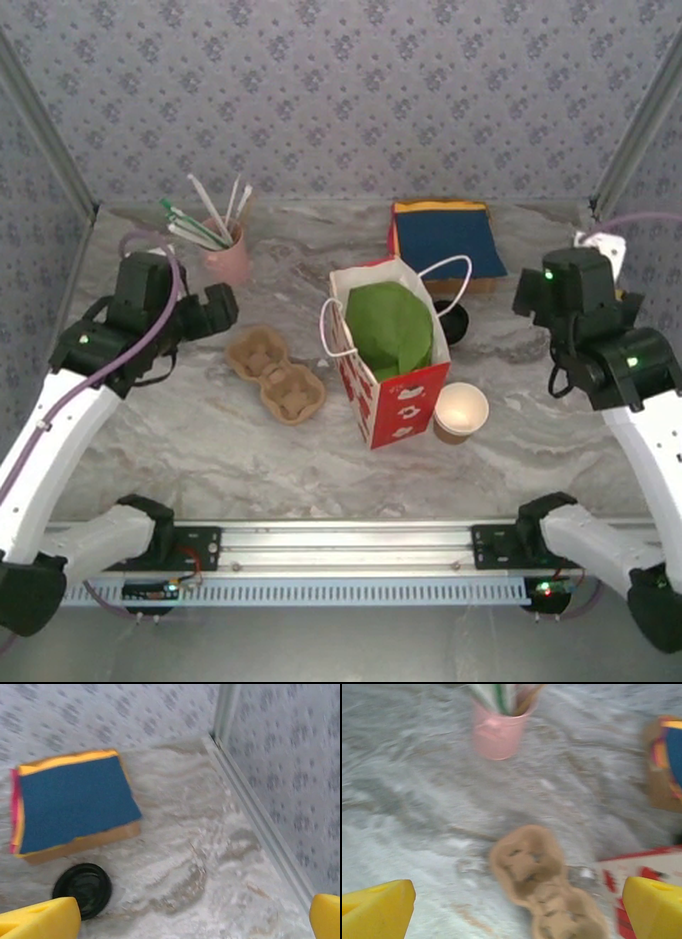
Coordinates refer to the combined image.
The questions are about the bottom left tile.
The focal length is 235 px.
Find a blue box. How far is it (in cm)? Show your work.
Position in the image: (72, 800)
Edges: (10, 819), (128, 785)
Span in pixels = sqrt((128 - 10)^2 + (819 - 785)^2) = 123 px
True span: about 22.3 cm
Distance from the camera = focal length * true span / span in pixels = 235 * 22.3 / 123 = 42.6 cm
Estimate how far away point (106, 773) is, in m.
0.48
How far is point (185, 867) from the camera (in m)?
0.44
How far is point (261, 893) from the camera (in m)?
0.43
